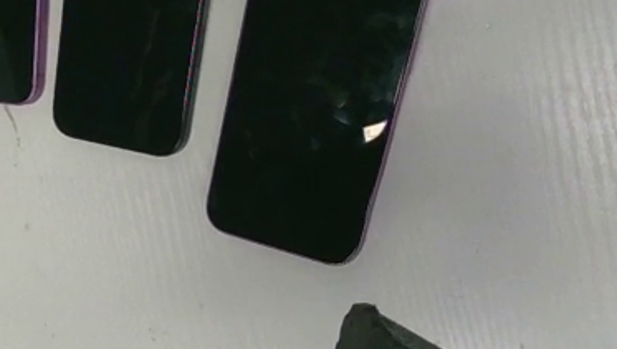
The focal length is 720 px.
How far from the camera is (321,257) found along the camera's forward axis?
1.020ft

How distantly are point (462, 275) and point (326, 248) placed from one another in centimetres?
5.5

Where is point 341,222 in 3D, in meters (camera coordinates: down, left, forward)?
(0.020, -0.012, 0.307)

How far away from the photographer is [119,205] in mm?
338

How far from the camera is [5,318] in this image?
36.0 centimetres

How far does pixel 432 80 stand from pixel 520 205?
0.194 feet

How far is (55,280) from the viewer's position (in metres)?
0.350

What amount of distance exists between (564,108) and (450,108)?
0.129ft

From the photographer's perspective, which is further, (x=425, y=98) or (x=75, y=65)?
(x=75, y=65)

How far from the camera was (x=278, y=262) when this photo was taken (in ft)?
1.055

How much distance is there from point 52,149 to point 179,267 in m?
0.088

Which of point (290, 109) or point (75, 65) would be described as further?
point (75, 65)

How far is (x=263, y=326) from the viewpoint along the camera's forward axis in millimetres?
326

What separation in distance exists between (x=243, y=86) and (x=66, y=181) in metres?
0.105

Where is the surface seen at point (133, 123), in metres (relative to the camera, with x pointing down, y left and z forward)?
(-0.024, 0.081, 0.326)

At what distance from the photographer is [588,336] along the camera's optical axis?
0.296 m

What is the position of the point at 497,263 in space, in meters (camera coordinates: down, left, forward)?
(0.036, -0.072, 0.301)

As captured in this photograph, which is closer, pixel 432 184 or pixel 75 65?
pixel 432 184

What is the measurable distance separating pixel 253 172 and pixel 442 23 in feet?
0.310

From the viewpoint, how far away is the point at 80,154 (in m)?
0.340

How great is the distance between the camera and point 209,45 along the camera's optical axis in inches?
12.55
